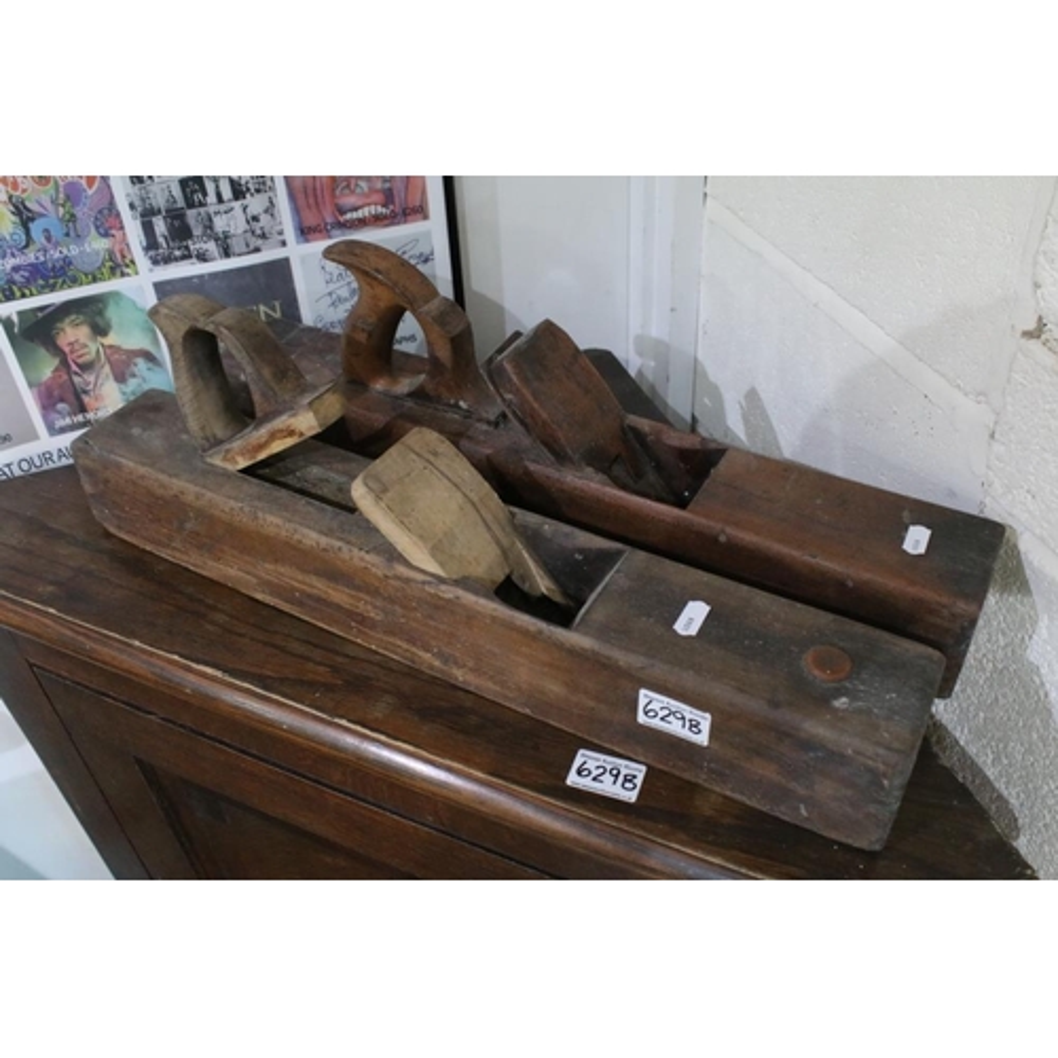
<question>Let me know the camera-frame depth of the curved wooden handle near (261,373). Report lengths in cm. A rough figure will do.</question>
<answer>The curved wooden handle near (261,373) lies at roughly 98 centimetres from the camera.</answer>
